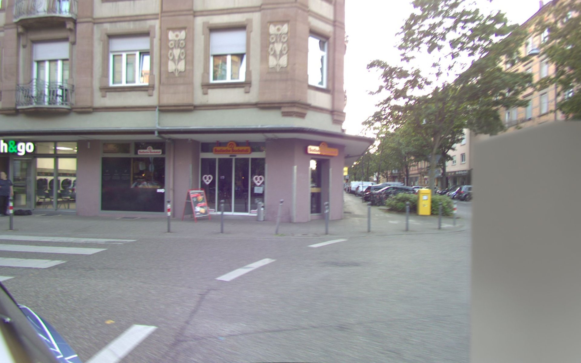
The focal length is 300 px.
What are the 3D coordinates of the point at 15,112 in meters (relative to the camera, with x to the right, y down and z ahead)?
(-11.26, -2.76, 12.59)

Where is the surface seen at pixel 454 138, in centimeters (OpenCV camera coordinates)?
(2262, -550, 4053)

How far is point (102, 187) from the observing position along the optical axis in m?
11.9

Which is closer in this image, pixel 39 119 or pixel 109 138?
pixel 109 138

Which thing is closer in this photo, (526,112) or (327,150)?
(327,150)

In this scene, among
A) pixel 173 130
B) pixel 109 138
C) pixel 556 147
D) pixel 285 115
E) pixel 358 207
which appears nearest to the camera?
pixel 173 130

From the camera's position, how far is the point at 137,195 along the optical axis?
11713 mm

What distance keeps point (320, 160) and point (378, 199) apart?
13810 mm

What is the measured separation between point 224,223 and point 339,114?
6.08 meters

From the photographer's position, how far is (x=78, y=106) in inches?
476

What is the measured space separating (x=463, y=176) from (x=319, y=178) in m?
44.5

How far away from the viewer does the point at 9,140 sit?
12388 millimetres

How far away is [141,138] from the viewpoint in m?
11.3

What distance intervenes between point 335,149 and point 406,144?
108 feet

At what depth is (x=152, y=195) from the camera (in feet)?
38.2

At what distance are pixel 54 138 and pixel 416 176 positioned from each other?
7581cm

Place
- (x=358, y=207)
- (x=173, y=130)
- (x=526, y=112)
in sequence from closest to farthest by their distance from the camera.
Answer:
(x=173, y=130), (x=358, y=207), (x=526, y=112)

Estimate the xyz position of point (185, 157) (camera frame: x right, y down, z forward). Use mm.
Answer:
(-3799, -849, 11389)

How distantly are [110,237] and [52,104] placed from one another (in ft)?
25.0

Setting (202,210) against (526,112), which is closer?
(202,210)

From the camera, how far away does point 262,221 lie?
35.2 feet

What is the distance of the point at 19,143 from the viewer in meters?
12.0

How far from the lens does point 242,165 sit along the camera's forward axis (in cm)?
2225
